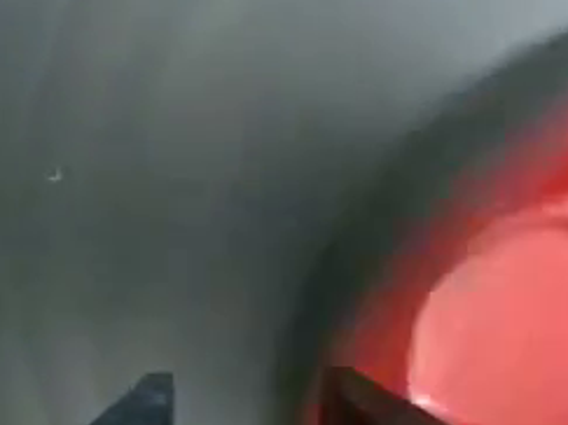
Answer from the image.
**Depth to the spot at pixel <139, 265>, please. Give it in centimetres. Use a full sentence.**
The camera sees the spot at pixel <139, 265> at a depth of 11.3 centimetres.

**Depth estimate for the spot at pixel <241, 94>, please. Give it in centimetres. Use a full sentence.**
The z-distance from the camera to the spot at pixel <241, 94> is 11.6 centimetres.

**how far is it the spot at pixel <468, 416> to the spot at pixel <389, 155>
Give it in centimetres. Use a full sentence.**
Taking depth into account, the spot at pixel <468, 416> and the spot at pixel <389, 155> are 4.2 centimetres apart.

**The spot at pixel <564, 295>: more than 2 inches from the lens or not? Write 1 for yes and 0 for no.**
1

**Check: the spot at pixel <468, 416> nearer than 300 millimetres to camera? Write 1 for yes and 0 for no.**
1

